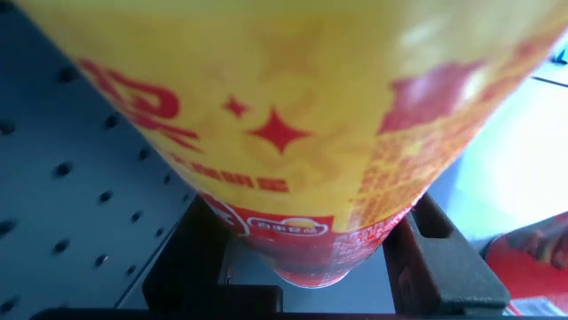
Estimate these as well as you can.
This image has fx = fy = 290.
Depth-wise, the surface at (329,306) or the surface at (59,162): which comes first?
The surface at (59,162)

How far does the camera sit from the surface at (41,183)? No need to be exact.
~0.11 m

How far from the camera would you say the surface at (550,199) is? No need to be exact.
~0.24 m

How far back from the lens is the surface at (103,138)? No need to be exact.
~0.12 m

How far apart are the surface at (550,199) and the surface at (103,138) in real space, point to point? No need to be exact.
~0.32 m

